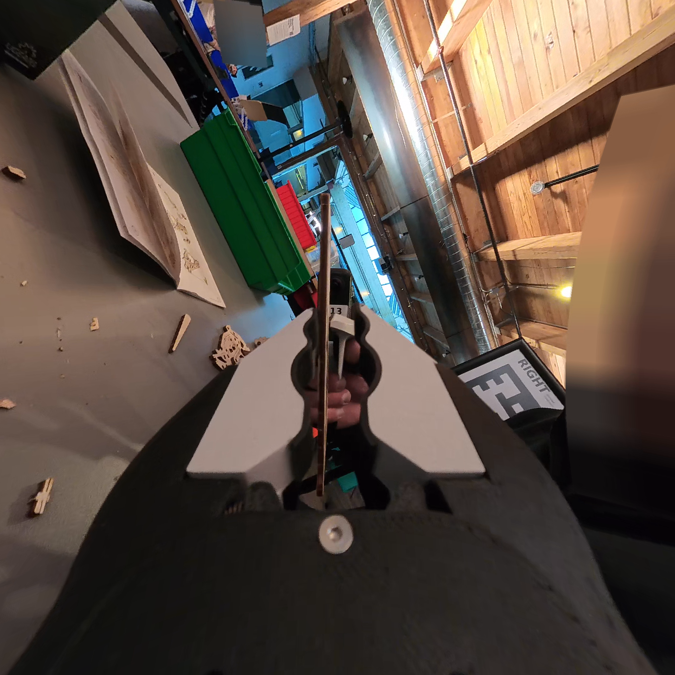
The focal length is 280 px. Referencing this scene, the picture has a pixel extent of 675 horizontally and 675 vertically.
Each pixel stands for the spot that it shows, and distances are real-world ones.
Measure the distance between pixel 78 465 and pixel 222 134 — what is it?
1.754ft

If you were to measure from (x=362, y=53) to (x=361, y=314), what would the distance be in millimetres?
5278

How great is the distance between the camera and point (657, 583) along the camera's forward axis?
18.0cm

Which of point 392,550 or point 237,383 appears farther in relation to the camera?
point 237,383

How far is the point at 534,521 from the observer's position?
54 millimetres

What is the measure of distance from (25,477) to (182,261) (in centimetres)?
22.7

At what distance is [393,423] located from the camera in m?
0.074

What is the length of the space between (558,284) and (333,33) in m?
5.572

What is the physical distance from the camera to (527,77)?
2.757 meters

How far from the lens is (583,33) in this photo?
7.228ft

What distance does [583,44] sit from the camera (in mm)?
2229

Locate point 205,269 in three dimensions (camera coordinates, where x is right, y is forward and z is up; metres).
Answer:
(-0.157, 0.337, 0.081)

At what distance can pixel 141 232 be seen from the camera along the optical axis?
0.637ft

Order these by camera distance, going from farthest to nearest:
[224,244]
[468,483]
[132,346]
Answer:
[224,244] → [132,346] → [468,483]

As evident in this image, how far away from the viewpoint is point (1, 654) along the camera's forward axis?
78 millimetres

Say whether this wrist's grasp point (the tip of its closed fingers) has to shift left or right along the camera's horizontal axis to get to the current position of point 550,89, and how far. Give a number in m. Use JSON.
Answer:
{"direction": "right", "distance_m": 1.954}

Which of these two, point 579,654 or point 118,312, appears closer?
point 579,654

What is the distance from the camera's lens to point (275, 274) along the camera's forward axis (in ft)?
1.615

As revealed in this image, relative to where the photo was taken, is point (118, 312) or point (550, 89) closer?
point (118, 312)

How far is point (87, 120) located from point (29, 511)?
0.743 feet

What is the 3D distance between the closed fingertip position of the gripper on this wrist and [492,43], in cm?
443.4

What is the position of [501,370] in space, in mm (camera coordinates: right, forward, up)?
(422, 730, -85)

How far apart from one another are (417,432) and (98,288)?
0.646 ft

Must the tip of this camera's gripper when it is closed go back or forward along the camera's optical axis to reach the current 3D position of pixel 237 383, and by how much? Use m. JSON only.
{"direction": "back", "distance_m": 0.065}

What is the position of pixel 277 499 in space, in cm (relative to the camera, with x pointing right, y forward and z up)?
(-1.2, 5.7, -3.3)

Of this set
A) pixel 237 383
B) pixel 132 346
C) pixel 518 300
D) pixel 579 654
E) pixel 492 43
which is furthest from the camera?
pixel 518 300

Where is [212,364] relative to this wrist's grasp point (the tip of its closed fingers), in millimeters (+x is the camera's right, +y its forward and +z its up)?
(-114, 106, -40)
